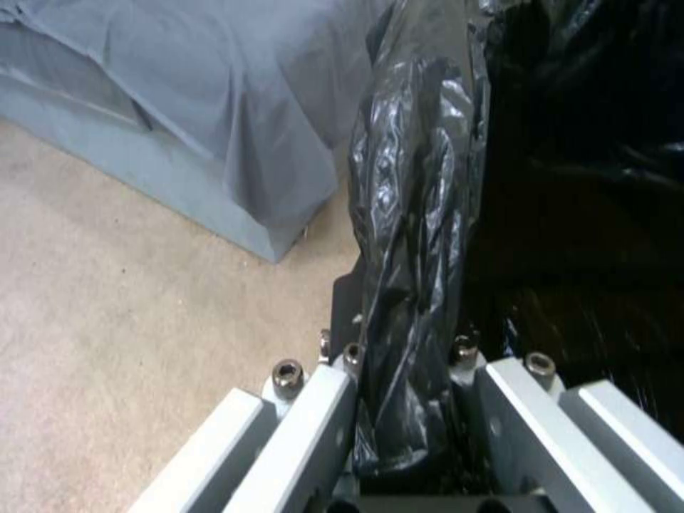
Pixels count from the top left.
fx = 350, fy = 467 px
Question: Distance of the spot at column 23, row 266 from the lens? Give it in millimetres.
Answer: 717 mm

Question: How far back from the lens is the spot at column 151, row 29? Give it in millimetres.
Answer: 504 mm

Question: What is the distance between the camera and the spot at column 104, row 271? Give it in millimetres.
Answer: 684 mm

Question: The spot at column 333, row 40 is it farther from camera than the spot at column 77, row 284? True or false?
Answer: false

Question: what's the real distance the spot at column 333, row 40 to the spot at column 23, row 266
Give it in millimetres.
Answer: 724 mm

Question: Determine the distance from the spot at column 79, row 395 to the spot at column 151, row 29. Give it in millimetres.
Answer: 432 mm

